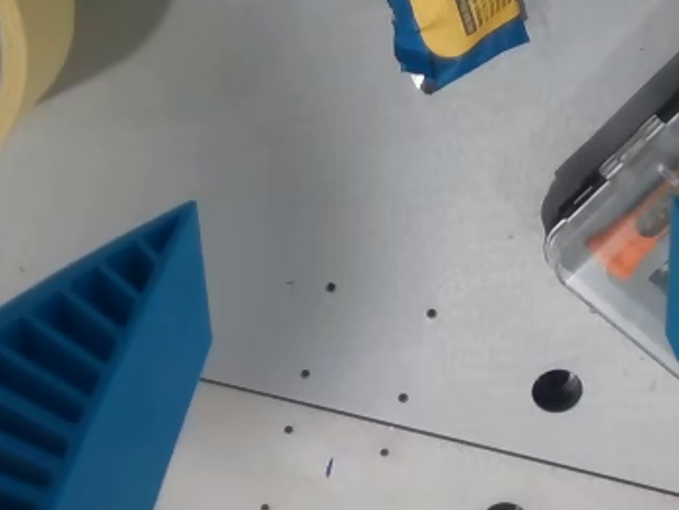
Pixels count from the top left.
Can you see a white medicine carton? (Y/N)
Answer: N
Find the distance between the table at pixel (302, 185) and the camera. Give it in inches.
Answer: Depth: 15 in.
